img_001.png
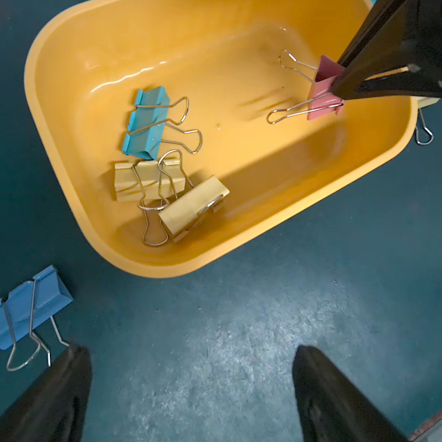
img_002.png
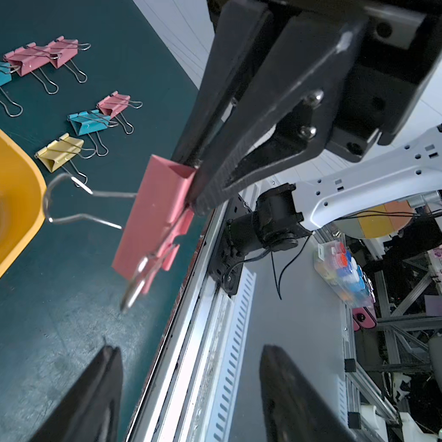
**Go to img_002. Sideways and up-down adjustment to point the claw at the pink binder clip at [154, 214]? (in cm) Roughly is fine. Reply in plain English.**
1 cm to the left and 3 cm up, then it's aligned.

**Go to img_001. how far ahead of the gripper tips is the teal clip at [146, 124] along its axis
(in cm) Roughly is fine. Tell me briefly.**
16 cm forward.

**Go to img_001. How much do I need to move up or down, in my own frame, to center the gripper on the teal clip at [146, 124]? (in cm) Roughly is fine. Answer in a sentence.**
You need 4 cm up.

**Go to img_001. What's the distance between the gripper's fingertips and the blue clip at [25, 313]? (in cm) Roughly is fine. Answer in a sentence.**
The blue clip at [25, 313] is 14 cm away.

